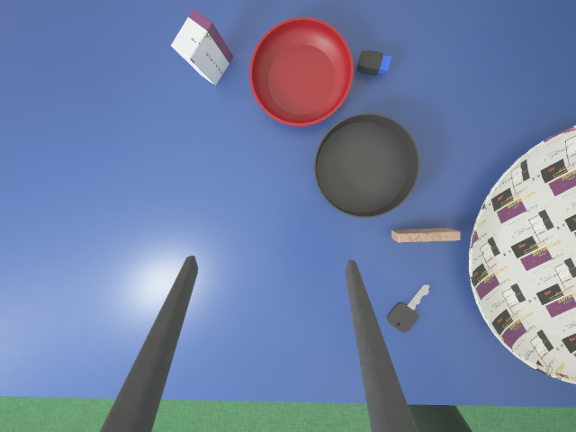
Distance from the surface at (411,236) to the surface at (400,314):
9 cm
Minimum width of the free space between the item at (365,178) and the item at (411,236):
2 cm
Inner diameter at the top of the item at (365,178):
9 cm
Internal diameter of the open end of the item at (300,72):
9 cm
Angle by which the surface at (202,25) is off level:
0°
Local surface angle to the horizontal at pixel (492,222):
19°
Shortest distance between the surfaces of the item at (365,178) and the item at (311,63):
1 cm
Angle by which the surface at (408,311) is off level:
1°
